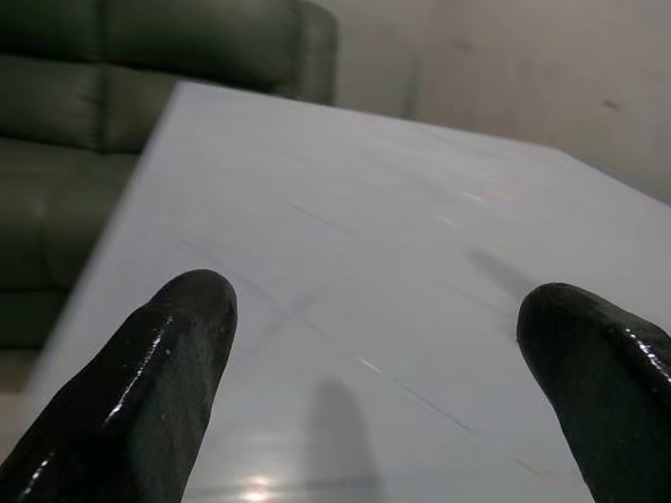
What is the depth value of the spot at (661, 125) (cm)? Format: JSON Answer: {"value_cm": 87.8}
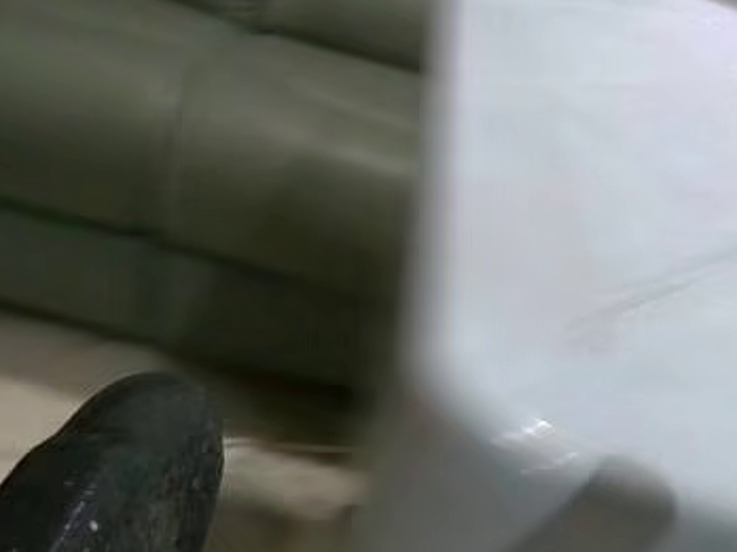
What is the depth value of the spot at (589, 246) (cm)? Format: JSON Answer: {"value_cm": 22.0}
